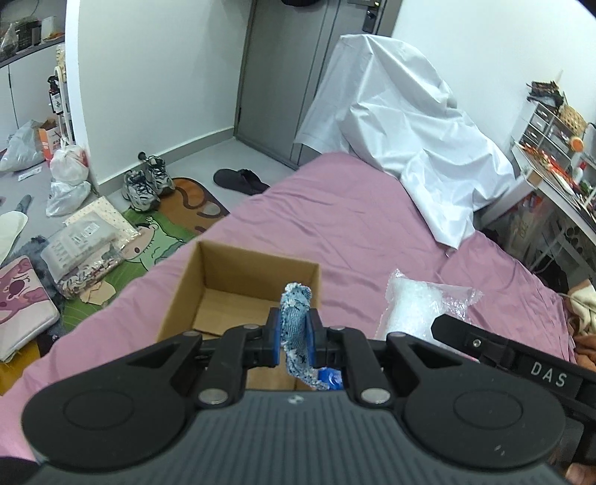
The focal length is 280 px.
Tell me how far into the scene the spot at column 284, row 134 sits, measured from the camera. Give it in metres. Roughly 1.421 m
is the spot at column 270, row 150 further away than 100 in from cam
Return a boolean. False
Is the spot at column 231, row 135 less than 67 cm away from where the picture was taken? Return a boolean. False
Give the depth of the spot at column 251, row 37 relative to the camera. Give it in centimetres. Roughly 117.6 cm
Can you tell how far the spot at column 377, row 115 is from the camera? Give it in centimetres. Roughly 67.4 cm
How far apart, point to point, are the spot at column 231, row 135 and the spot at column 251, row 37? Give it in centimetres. Roughly 63.8 cm
